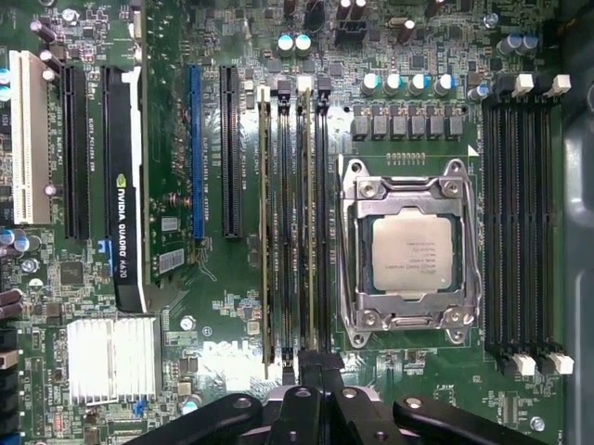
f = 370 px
[INFO] pixel (551, 344) camera depth: 19.7 centimeters
[INFO] camera depth of pixel (513, 195): 20.2 centimeters
[INFO] pixel (373, 430) range from camera: 8.7 centimeters
[INFO] range to pixel (82, 379): 18.7 centimeters
[INFO] d(pixel (336, 148), pixel (551, 344)): 15.8 centimeters
[INFO] pixel (393, 364) distance from lens: 20.4 centimeters
